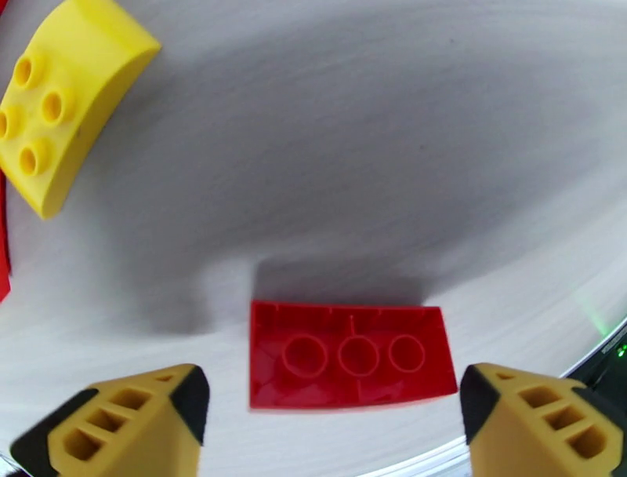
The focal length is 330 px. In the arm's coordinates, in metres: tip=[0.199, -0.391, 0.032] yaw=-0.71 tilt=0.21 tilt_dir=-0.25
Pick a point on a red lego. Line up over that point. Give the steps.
Red lego: at (318, 356)
Going straight down, the gripper lands at: (331, 393)
Error right in the image: about -0.003 m
Error up in the image: about 0.013 m
Image right, in the arm's axes = (cos(yaw), sin(yaw)) = (cos(-0.71), sin(-0.71)) = (0.758, -0.652)
Image up, in the arm's axes = (-sin(yaw), cos(yaw)) = (0.652, 0.758)
Move = error right * image right + error up * image up = -0.003 * (0.758, -0.652) + 0.013 * (0.652, 0.758) = (0.006, 0.012) m
Target = tip + move = (0.199, -0.391) + (0.006, 0.012) = (0.205, -0.379) m
Length of the move = sqrt(0.006^2 + 0.012^2) = 0.013 m
Lined up before moving (within 0.02 m)? 0.013 < 0.02, so yes
